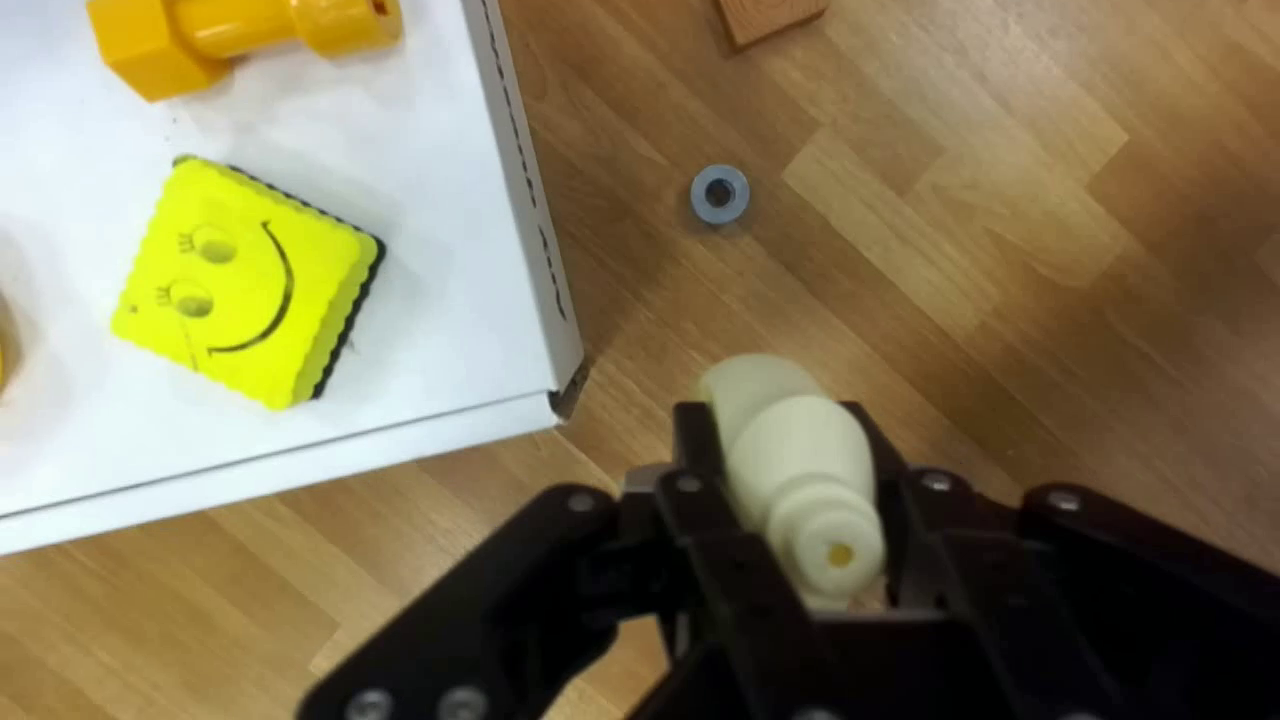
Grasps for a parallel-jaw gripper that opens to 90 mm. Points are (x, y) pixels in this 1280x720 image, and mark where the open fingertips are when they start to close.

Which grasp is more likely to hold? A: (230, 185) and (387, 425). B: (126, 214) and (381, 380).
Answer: B

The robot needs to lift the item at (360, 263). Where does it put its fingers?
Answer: [[135, 225], [385, 343]]

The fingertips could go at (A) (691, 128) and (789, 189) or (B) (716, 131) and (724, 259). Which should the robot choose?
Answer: B

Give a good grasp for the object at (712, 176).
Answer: [[677, 161], [757, 232]]

